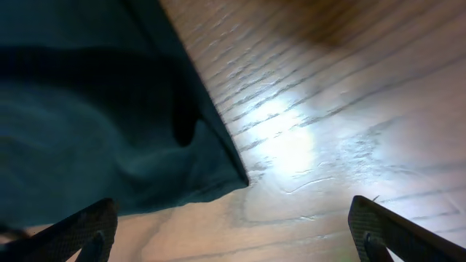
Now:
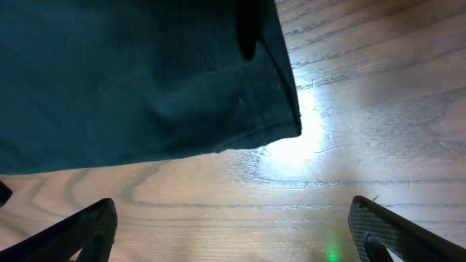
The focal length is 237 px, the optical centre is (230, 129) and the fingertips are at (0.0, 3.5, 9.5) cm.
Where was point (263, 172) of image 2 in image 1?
[251, 216]
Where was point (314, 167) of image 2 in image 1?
[293, 204]
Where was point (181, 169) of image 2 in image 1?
[179, 225]
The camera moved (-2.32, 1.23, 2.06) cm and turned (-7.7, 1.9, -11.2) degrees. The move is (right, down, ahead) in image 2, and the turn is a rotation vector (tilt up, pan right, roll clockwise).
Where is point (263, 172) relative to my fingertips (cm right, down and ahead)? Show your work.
In image 1: (251, 216)
Lens distortion: small
With the camera's turn undone = (251, 216) rotated by (7.7, -1.9, 11.2) degrees = (229, 183)
Shift in x = 229 − 263 = -34 px
Pixels from centre = 229 − 230 = -1 px
Depth = (focal length × move right − pixels from centre × move ahead) ÷ shift = (237 × (-2.32) − (-1) × 2.06) ÷ (-34) = (-549.84 − (-2.06)) ÷ (-34) = -547.78 ÷ (-34) = 16.1 cm
Right of the camera = (x − centre x) × depth ÷ focal length = (263 − 230) × 16.1 ÷ 237 = 2.2 cm
Down from the camera = (y − centre y) × depth ÷ focal length = (172 − 129) × 16.1 ÷ 237 = 2.9 cm
From the fingertips = (right, down, depth) − fingertips = (2.2, 2.9, 16.1) − (0.0, 3.5, 9.5) = (2.2, -0.6, 6.6) cm
Would closing now pinch that exact spot? no
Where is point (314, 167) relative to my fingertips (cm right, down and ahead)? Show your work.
In image 1: (293, 204)
Lens distortion: small
With the camera's turn undone = (293, 204) rotated by (7.7, -1.9, 11.2) degrees = (271, 179)
Shift in x = 271 − 314 = -43 px
Pixels from centre = 271 − 230 = 41 px
Depth = (focal length × move right − pixels from centre × move ahead) ÷ shift = (237 × (-2.32) − 41 × 2.06) ÷ (-43) = (-549.84 − 84.46) ÷ (-43) = -634.3 ÷ (-43) = 14.8 cm
Right of the camera = (x − centre x) × depth ÷ focal length = (314 − 230) × 14.8 ÷ 237 = 5.2 cm
Down from the camera = (y − centre y) × depth ÷ focal length = (167 − 129) × 14.8 ÷ 237 = 2.4 cm
From the fingertips = (right, down, depth) − fingertips = (5.2, 2.4, 14.8) − (0.0, 3.5, 9.5) = (5.2, -1.1, 5.3) cm
Would closing now pinch that exact spot? no
